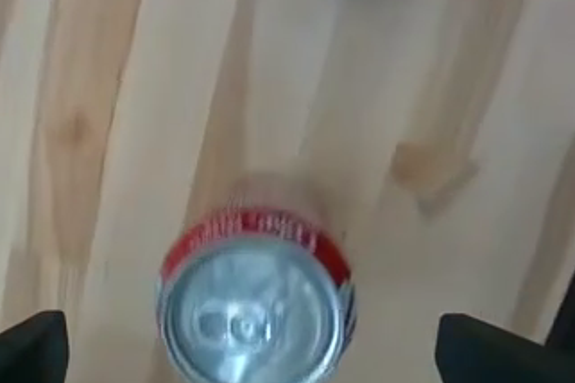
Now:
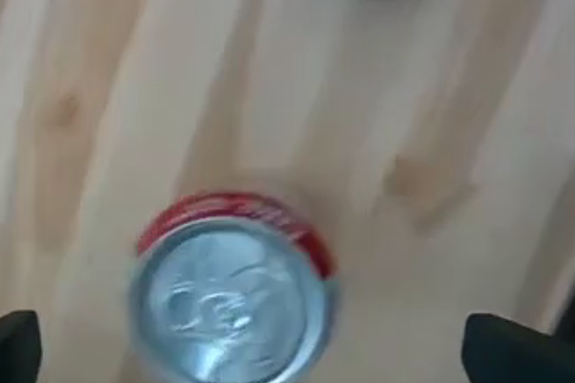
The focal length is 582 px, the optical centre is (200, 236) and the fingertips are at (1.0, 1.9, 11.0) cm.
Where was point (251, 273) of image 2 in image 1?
[271, 287]
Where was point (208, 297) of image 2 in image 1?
[233, 312]
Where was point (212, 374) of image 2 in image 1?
[242, 381]
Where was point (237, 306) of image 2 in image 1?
[260, 318]
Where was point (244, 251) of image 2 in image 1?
[264, 266]
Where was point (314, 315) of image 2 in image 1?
[332, 323]
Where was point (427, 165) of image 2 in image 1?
[429, 150]
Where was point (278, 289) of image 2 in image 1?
[297, 299]
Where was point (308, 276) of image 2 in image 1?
[325, 286]
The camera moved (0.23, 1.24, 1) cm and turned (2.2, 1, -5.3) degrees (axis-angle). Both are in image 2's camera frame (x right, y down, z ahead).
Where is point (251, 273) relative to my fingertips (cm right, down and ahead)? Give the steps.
Match in image 1: (271, 287)
Lens distortion: small
Corrected for the turn = (271, 287) rotated by (-2.2, -1, 5.3) degrees = (255, 315)
Disparity in y = 315 − 273 = 42 px
Pixels from centre = 315 − 236 = 79 px
Depth = (focal length × move down − pixels from centre × move ahead) / disparity = (582 × 1.24 − 79 × 1) / 42 = (721.68 − 79) / 42 = 642.68 / 42 = 15.3 cm
Right of the camera = (x − centre x) × depth / focal length = (251 − 200) × 15.3 / 582 = 1.3 cm
Down from the camera = (y − centre y) × depth / focal length = (273 − 236) × 15.3 / 582 = 1.0 cm
Offset = (right, down, depth) − fingertips = (1.3, 1.0, 15.3) − (1.0, 1.9, 11.0) = (0.3, -0.9, 4.3) cm
Between the fingers? no
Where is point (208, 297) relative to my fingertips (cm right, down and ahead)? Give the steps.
Match in image 1: (233, 312)
Lens distortion: small
Corrected for the turn = (233, 312) rotated by (-2.2, -1, 5.3) degrees = (215, 337)
Disparity in y = 337 − 297 = 40 px
Pixels from centre = 337 − 236 = 101 px
Depth = (focal length × move down − pixels from centre × move ahead) / disparity = (582 × 1.24 − 101 × 1) / 40 = (721.68 − 101) / 40 = 620.68 / 40 = 15.5 cm
Right of the camera = (x − centre x) × depth / focal length = (208 − 200) × 15.5 / 582 = 0.2 cm
Down from the camera = (y − centre y) × depth / focal length = (297 − 236) × 15.5 / 582 = 1.6 cm
Offset = (right, down, depth) − fingertips = (0.2, 1.6, 15.5) − (1.0, 1.9, 11.0) = (-0.8, -0.3, 4.5) cm
Between the fingers? no
